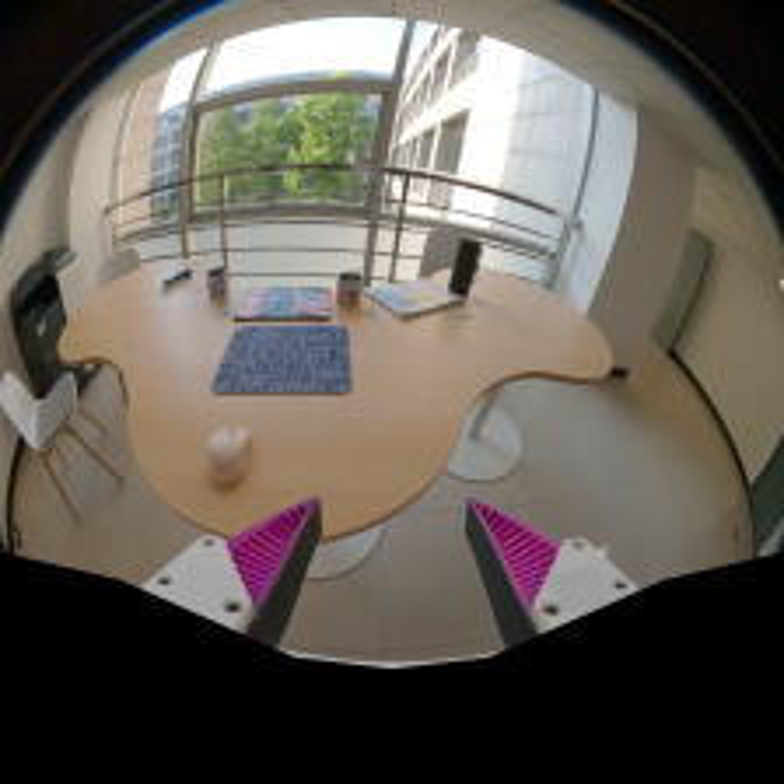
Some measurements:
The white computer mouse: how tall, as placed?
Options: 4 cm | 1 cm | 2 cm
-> 4 cm
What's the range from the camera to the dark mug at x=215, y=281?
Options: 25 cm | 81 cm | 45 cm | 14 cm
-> 81 cm
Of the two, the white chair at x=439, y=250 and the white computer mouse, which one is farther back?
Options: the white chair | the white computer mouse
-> the white chair
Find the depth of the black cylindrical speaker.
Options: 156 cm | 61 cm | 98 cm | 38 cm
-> 98 cm
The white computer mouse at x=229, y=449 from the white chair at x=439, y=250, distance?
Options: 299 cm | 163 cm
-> 163 cm
